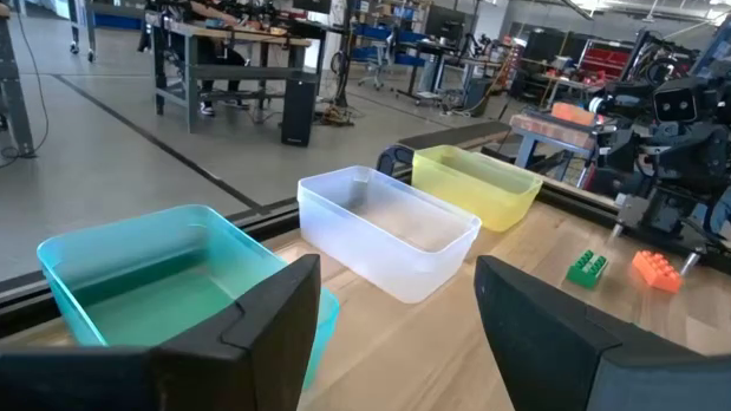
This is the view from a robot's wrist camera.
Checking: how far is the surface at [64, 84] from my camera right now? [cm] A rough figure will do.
391 centimetres.
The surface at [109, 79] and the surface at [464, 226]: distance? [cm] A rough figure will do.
Around 513 centimetres.
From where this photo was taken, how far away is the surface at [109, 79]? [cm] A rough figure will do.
Approximately 433 centimetres.
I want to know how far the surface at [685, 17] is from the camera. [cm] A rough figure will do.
I'd estimate 415 centimetres.
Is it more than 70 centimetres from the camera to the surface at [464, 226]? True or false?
False
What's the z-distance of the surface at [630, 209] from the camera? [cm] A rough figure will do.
Estimated at 63 centimetres.
